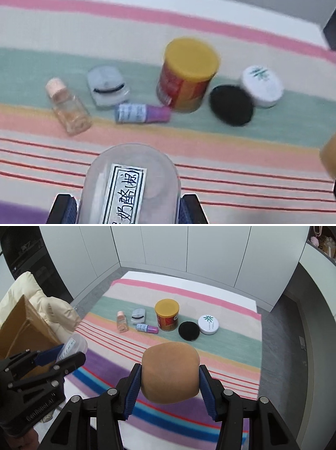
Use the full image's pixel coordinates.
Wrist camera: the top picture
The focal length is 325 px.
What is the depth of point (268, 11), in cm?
48.6
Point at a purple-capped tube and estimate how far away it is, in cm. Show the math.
Location: (143, 112)
Edges: (114, 112), (171, 114)
Span in pixels = √((171 - 114)² + (114 - 112)²) = 57 px
Real span ≈ 6.0 cm
Depth = focal length × real span / span in pixels = 325 × 6.0 / 57 = 34.2 cm
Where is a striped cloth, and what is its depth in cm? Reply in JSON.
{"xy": [31, 61], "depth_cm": 37.5}
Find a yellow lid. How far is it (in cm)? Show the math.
Location: (187, 77)
Edges: (166, 47), (216, 72)
Span in pixels = √((216 - 166)² + (72 - 47)²) = 56 px
Real span ≈ 5.6 cm
Depth = focal length × real span / span in pixels = 325 × 5.6 / 56 = 32.5 cm
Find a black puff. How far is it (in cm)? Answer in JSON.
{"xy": [231, 106], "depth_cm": 35.6}
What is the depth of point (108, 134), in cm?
33.1
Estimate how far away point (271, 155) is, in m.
0.333
